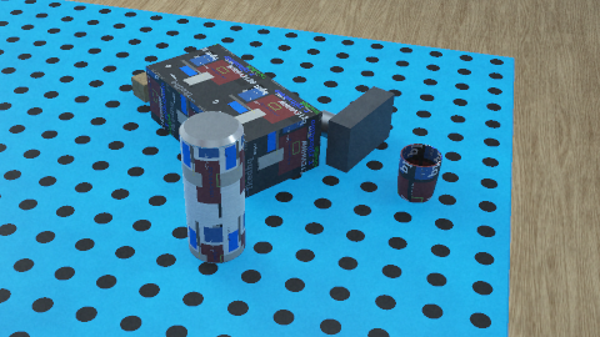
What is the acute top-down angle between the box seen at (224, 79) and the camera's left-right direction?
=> About 51 deg
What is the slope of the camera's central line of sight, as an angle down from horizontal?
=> About 35 deg
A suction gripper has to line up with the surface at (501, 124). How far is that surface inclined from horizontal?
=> About 0 deg
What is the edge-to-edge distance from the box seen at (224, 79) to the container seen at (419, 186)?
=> About 8.6 cm
